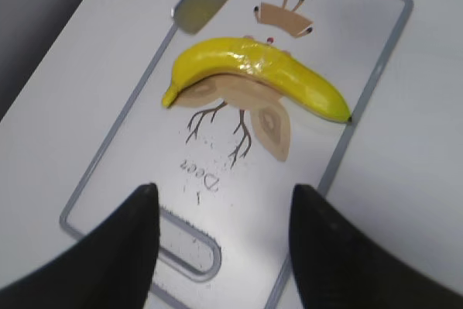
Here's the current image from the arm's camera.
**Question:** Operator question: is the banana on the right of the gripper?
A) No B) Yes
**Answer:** B

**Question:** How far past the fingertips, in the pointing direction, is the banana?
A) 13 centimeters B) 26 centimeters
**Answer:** B

